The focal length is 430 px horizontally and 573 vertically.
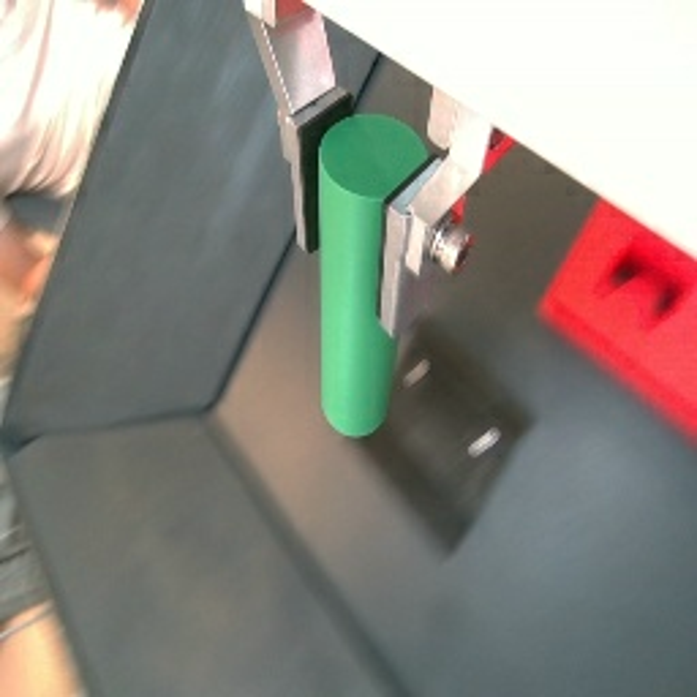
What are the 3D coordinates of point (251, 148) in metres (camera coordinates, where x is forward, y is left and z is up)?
(0.450, 0.094, 0.159)

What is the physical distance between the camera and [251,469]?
0.49 m

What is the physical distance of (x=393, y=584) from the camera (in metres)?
0.41

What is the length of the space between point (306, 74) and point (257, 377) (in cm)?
39.3

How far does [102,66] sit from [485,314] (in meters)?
0.76

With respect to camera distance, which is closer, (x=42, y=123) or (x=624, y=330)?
(x=624, y=330)

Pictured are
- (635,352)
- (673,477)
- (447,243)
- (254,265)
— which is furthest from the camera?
(254,265)

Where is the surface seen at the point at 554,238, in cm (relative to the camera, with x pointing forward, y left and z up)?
(35.9, -18.1, 7.0)

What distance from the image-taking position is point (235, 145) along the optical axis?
1.467 feet

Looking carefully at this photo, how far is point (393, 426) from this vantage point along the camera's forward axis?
407 mm

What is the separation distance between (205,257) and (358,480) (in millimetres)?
248

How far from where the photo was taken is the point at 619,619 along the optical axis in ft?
1.05

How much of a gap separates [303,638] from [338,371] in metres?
0.32

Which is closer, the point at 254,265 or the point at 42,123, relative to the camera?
the point at 254,265

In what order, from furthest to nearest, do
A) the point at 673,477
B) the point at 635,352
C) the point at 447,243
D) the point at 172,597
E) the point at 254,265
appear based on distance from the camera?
the point at 254,265, the point at 172,597, the point at 673,477, the point at 635,352, the point at 447,243

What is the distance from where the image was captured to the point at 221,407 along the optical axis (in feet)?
1.71

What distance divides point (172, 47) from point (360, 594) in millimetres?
448

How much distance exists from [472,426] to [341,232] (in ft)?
0.94

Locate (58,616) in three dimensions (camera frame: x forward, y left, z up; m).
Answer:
(0.409, 0.274, -0.196)

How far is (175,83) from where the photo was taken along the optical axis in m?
0.42

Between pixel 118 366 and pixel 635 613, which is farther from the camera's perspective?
pixel 118 366

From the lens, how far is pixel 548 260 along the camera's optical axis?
36.0 centimetres

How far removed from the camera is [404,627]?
399mm
